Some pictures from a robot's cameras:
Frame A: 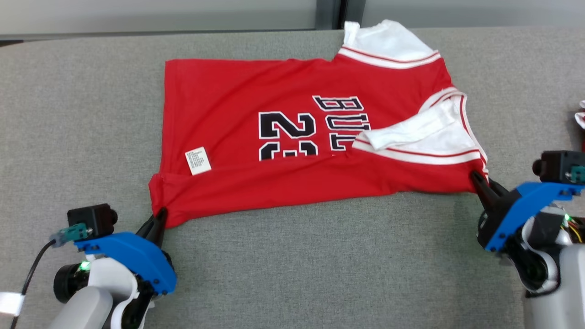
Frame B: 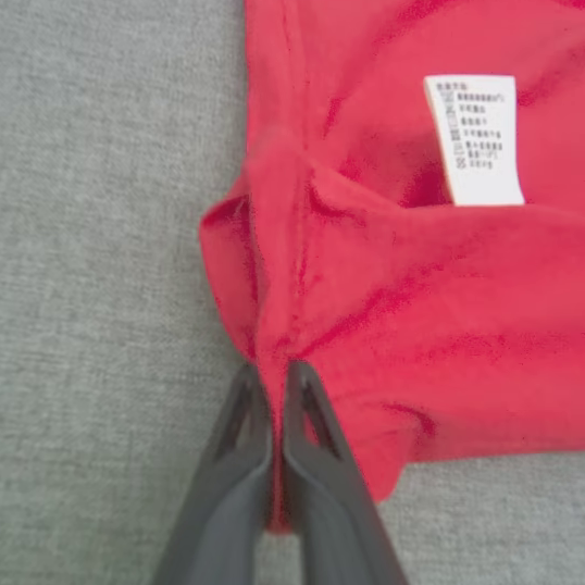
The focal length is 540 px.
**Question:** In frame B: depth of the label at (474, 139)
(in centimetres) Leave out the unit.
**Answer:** 13.9

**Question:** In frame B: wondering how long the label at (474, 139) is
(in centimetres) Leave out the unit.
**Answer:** 3.5

